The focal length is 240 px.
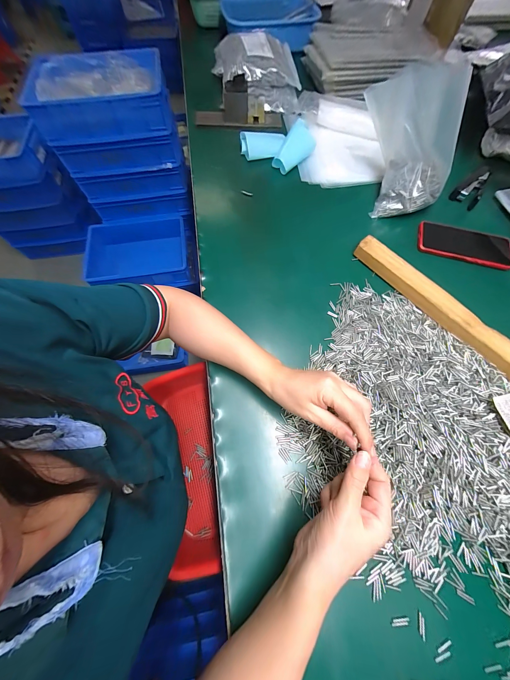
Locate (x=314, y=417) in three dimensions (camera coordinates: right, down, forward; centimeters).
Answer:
(6.4, 8.5, 26.1)

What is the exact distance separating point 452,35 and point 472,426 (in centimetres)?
105.7

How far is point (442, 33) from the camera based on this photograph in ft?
2.192

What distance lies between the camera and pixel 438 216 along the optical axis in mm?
505

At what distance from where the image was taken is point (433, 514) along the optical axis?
0.944ft

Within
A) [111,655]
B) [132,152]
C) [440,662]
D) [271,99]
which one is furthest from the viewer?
[132,152]

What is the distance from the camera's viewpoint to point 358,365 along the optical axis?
35.6 centimetres

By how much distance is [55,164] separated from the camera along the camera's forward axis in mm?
1140

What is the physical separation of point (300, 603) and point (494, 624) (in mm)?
238

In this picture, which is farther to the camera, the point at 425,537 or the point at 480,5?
the point at 480,5

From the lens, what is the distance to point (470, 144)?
1.962ft

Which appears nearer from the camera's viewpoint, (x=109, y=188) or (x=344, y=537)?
(x=344, y=537)

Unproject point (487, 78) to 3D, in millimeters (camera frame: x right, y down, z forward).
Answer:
(587, -660, 605)

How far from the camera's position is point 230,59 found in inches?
24.05

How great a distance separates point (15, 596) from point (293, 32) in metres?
1.269

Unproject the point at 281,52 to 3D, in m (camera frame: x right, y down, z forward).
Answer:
(0.072, -0.768, 0.640)

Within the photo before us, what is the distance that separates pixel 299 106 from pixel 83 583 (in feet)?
2.984

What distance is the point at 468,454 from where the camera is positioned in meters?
0.305

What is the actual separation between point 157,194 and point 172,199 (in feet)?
0.206

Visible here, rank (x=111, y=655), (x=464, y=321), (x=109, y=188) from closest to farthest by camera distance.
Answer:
(x=111, y=655), (x=464, y=321), (x=109, y=188)

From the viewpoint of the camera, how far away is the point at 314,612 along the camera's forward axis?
19.6 cm

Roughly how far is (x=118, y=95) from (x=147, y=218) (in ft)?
1.347
